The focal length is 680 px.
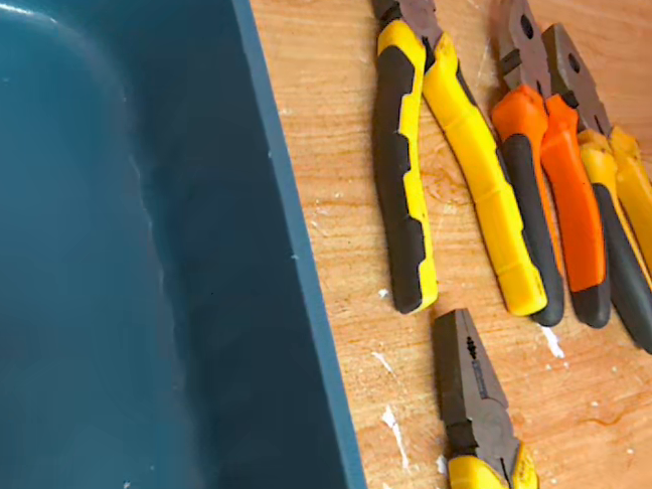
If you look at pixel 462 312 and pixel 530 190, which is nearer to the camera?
pixel 462 312

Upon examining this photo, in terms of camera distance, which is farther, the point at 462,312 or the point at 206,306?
the point at 462,312

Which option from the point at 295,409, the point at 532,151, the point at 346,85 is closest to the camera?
the point at 295,409

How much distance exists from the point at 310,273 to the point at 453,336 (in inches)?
4.37

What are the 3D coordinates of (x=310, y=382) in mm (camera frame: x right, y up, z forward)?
(-4, -33, 165)

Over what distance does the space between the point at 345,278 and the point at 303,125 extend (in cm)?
6.0

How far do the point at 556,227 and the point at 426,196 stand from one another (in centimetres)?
7.4

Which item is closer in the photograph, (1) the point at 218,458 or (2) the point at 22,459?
(2) the point at 22,459

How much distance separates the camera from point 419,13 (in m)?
0.32

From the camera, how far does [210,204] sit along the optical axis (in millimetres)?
200

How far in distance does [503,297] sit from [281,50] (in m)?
0.14

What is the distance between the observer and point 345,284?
10.16 inches

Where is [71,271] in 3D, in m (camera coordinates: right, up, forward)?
(-0.076, -0.008, 0.199)

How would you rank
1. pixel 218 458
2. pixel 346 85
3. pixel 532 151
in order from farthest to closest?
pixel 532 151 > pixel 346 85 > pixel 218 458

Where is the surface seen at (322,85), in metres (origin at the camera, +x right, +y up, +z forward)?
(-0.002, 0.060, 0.290)

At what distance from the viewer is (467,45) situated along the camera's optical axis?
1.172 feet

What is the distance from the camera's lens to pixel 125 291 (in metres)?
0.20

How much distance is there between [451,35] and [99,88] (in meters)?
0.19

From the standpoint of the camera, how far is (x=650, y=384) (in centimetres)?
34.4

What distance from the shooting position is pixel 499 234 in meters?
0.30

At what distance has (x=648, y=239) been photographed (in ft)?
1.19

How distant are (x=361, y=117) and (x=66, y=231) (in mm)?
140

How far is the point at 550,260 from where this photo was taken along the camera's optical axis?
30.9 centimetres
